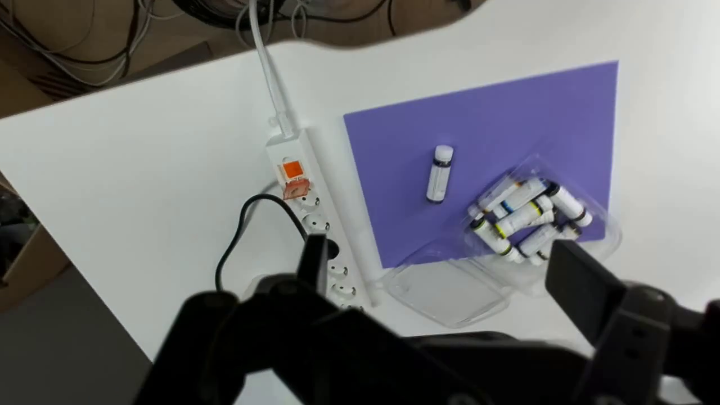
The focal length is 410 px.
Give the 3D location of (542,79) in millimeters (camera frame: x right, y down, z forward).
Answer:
(213, -148, 487)

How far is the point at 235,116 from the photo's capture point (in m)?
0.535

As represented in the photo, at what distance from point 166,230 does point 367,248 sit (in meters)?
0.310

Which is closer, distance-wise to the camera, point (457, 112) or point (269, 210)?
point (457, 112)

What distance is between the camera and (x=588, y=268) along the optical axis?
13.3 cm

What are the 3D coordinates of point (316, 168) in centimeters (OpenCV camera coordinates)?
(-6.0, -4.9, 55.0)

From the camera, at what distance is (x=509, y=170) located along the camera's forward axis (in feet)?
1.803

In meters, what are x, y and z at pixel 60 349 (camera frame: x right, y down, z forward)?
(-0.902, 0.432, 1.236)

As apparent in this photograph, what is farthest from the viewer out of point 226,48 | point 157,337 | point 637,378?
point 226,48

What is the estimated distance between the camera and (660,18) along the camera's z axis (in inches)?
17.72

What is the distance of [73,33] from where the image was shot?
1.215 m

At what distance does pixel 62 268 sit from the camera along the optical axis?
1394 mm

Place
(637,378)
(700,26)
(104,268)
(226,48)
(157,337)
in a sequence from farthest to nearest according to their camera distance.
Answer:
(226,48), (157,337), (104,268), (700,26), (637,378)

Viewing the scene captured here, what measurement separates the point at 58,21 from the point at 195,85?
102.8 cm

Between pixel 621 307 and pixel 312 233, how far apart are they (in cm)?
50.4

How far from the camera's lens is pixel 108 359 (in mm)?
1249

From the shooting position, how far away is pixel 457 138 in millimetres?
530

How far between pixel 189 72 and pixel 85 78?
1035 millimetres

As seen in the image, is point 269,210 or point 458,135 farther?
point 269,210

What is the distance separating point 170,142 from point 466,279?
1.570 ft

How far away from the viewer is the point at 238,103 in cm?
52.5

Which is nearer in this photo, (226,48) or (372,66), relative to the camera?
(372,66)

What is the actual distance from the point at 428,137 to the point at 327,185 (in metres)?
0.154
